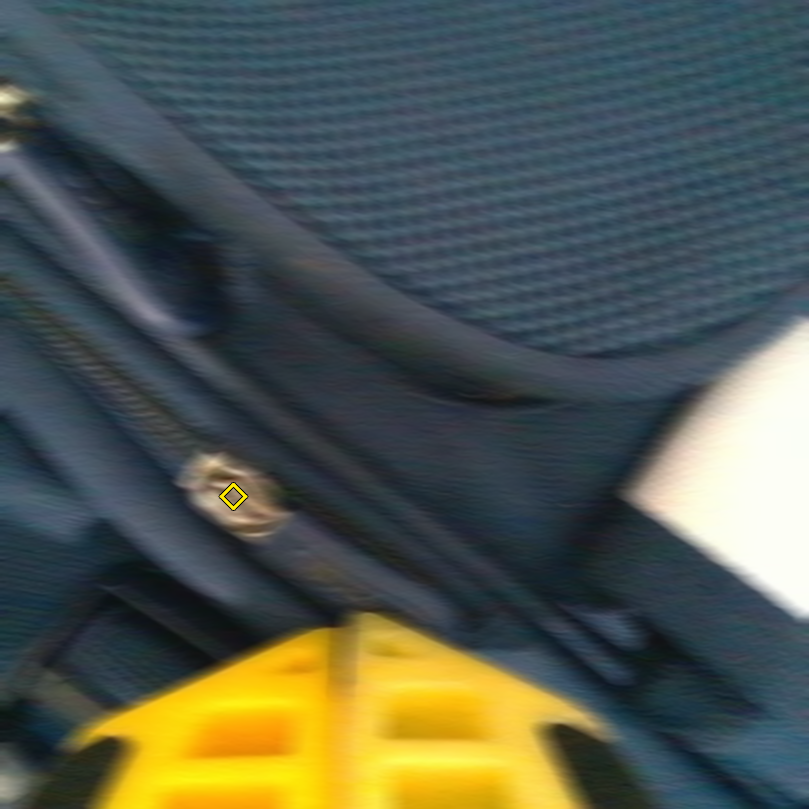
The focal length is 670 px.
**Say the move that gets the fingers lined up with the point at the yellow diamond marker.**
left 16 mm, up 24 mm

